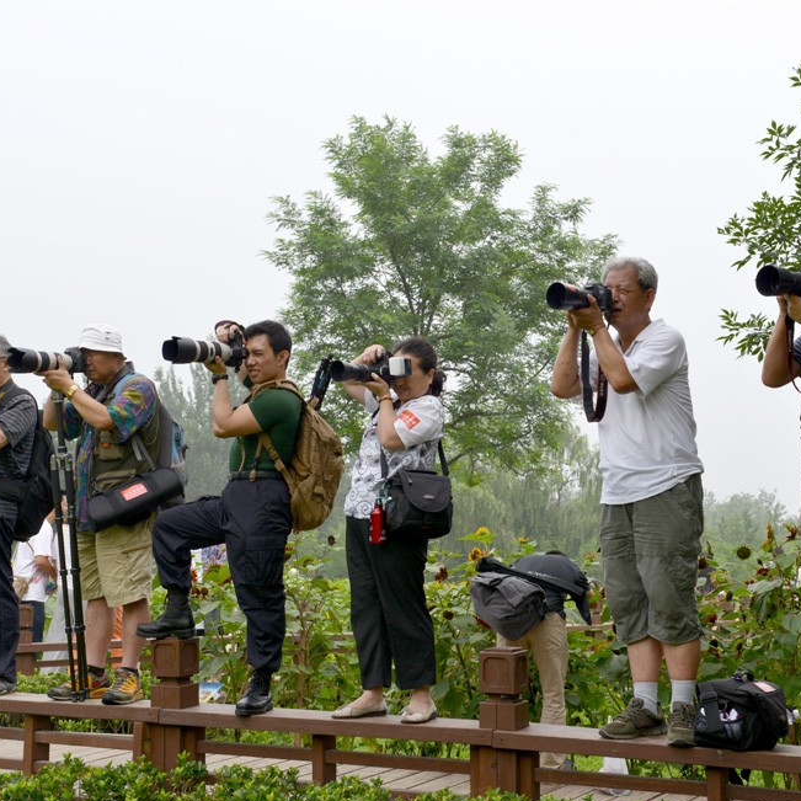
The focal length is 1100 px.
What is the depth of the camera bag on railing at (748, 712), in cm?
384.4
